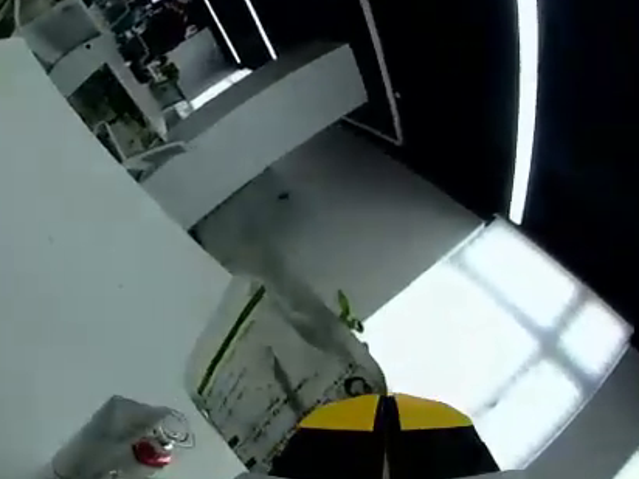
Input: How far apart are the point at (540, 397) and the point at (360, 227) in real space, point to point?
Output: 2.25 metres
Input: Distance of the point at (244, 158) from the lens?
Output: 3.03 metres
Input: How far away does the point at (300, 64) sit from the point where this was shot?
Output: 2.83 metres
Input: How far away from the viewer does the point at (180, 124) sit?
Output: 2.97 metres
Input: Is the point at (538, 160) out past 3 metres from the camera? Reply YES or NO.
Output: NO
Input: How far does the point at (597, 428) lie from the point of view of this shot?
Output: 1.42 metres
Input: The point at (360, 227) vs the point at (540, 397), which is nearer the lens?
Output: The point at (540, 397)
